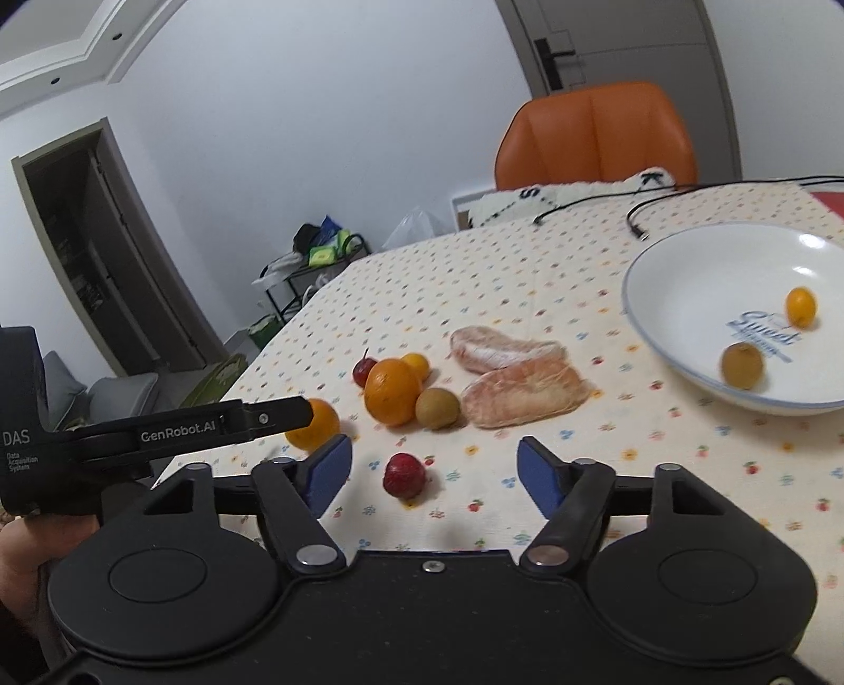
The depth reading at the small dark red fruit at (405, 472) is 7.8 inches.
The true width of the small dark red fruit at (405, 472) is 0.9 inches.
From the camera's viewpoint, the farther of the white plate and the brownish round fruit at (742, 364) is the white plate.
